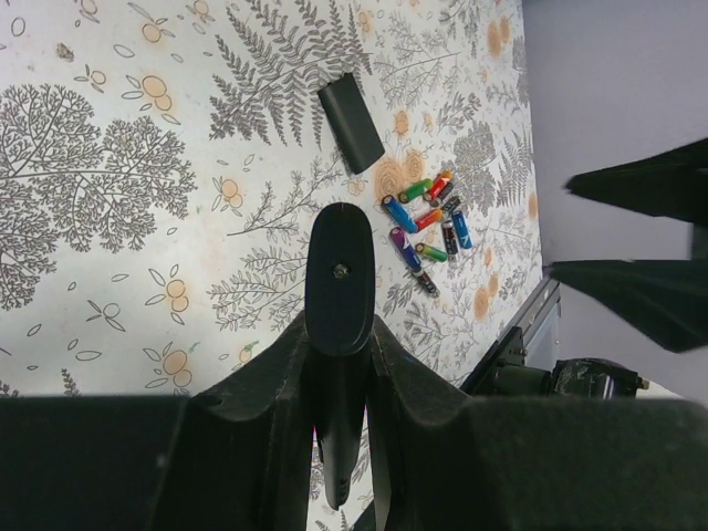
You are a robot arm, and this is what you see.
Is point (392, 306) set back farther from the camera than point (647, 189)?
=> yep
what's the real distance point (235, 149) to point (368, 72)
=> around 14.3 cm
checking depth order, point (77, 315) or point (665, 180) nearer the camera?
=> point (77, 315)
How far back from the lens is point (368, 72)?
=> around 32.3 cm
distance from camera to point (240, 202)?
=> around 24.1 cm
distance point (665, 180) and point (77, 315)
=> around 30.0 cm
How far off is point (392, 306) from point (647, 189)?
=> around 19.2 cm
